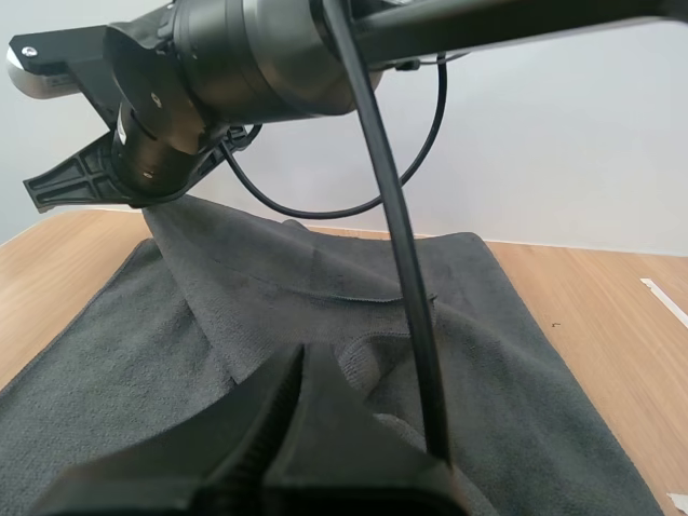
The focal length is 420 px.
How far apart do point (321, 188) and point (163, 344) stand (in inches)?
9.37

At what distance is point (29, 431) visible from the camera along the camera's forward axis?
24.6 cm

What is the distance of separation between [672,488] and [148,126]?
0.348m

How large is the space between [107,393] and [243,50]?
23.1 centimetres

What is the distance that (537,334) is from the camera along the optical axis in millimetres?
340

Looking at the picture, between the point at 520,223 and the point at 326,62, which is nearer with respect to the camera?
the point at 326,62

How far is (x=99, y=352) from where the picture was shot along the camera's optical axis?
11.86 inches

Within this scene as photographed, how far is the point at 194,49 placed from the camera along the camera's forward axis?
0.168 meters

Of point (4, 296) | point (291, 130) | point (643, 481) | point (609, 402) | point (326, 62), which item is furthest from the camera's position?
point (291, 130)

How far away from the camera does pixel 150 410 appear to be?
262 millimetres

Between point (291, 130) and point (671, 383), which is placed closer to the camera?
point (671, 383)

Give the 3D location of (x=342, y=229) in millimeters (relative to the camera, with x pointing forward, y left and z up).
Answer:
(492, 1, 33)

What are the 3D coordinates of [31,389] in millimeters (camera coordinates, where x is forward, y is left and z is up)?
(271, 200, -84)

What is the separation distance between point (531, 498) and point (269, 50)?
10.01 inches

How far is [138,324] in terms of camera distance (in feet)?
1.074

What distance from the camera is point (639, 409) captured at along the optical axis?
0.930 feet

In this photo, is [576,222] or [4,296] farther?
[576,222]

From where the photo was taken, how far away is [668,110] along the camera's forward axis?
398mm

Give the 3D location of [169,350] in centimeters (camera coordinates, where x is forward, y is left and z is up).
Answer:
(30.6, 12.7, -6.7)

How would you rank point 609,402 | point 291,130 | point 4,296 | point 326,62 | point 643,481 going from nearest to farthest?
point 326,62
point 643,481
point 609,402
point 4,296
point 291,130

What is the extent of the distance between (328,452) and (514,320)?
1.077ft

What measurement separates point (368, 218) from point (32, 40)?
0.328m

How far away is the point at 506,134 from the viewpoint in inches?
16.60
